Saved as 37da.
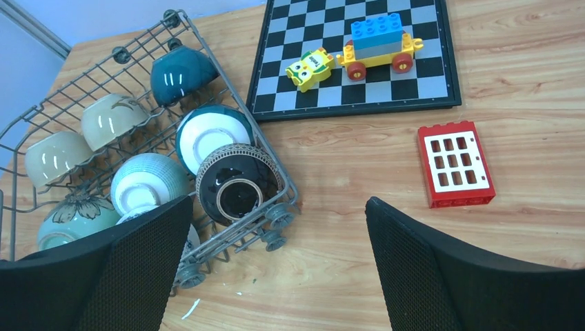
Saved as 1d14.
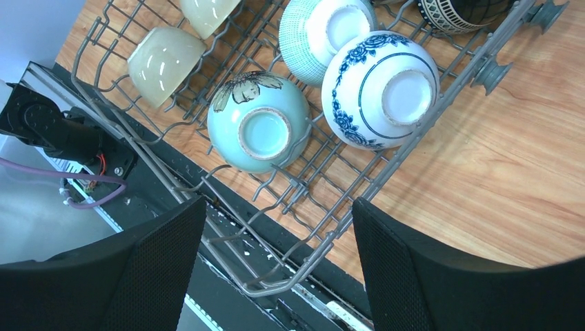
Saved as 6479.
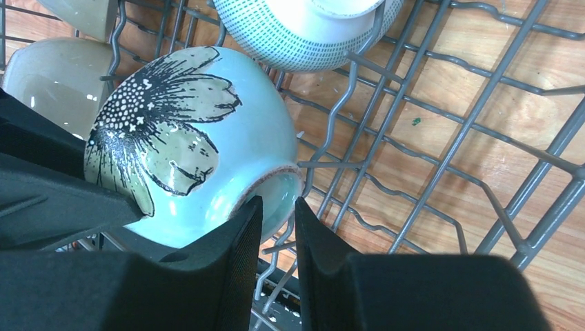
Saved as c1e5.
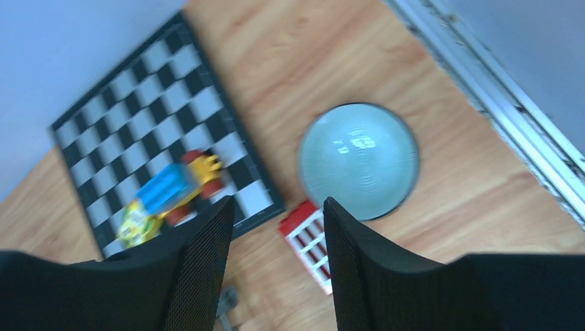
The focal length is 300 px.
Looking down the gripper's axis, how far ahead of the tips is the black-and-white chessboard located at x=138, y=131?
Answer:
Around 23.8 cm.
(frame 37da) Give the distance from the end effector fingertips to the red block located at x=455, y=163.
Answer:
Around 27.6 cm.
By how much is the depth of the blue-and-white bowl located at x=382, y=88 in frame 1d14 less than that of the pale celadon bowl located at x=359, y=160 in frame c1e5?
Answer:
4.9 cm.
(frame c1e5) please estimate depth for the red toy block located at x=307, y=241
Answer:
Around 34.0 cm.
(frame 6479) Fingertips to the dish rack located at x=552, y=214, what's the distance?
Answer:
Around 10.5 cm.
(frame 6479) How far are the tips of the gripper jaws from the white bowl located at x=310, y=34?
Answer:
Around 8.3 cm.
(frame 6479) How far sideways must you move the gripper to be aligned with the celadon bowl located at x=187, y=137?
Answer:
3.5 cm left.
